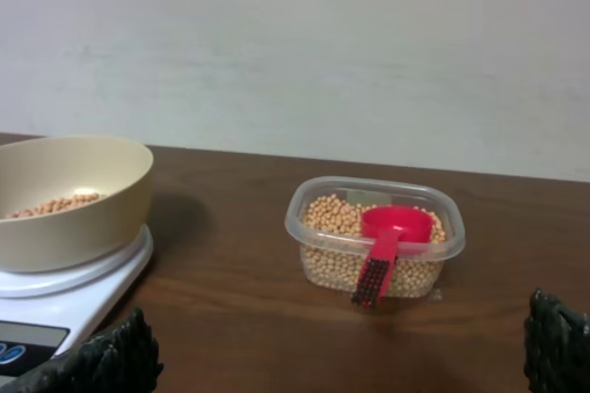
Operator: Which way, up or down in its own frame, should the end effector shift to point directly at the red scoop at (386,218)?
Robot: down
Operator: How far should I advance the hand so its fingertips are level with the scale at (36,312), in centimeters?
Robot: 15.2 cm
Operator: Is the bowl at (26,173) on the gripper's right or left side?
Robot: left
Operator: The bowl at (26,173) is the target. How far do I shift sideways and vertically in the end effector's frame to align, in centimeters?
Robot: 30.2 cm to the left, then 5.1 cm down
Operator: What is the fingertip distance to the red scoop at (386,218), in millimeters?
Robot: 274 mm
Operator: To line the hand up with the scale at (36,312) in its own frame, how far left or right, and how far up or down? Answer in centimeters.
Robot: 22.6 cm to the left, then 12.1 cm down
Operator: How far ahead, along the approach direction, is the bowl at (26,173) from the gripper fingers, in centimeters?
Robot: 27.3 cm
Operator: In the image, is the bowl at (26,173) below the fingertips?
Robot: no
